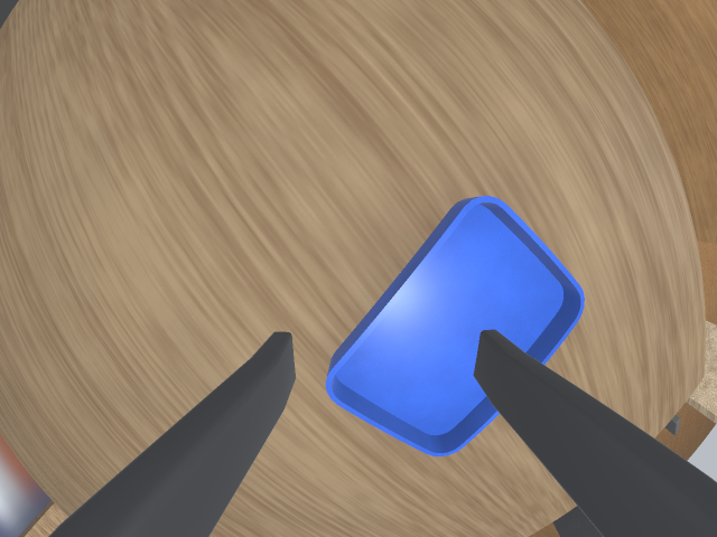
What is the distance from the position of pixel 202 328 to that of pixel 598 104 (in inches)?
11.29

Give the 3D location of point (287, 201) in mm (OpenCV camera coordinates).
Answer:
(-36, -33, 145)

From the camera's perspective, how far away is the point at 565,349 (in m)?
0.158

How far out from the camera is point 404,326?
0.152 metres

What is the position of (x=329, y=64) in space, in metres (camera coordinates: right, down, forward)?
(-0.015, -0.107, 0.131)

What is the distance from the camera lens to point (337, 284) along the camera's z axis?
15.2 cm

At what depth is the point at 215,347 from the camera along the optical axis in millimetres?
160

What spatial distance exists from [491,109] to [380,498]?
271 mm

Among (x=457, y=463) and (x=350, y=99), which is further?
(x=457, y=463)

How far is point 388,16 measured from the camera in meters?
0.125

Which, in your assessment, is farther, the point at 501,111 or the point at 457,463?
the point at 457,463

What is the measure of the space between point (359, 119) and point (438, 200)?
0.188 ft

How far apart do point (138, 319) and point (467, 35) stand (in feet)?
0.876

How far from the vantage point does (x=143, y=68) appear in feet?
0.423

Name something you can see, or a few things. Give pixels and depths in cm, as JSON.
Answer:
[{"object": "tray", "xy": [445, 326], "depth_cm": 15.2}]

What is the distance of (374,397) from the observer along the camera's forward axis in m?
0.160

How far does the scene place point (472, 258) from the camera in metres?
0.145

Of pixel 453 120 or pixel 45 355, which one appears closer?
pixel 453 120
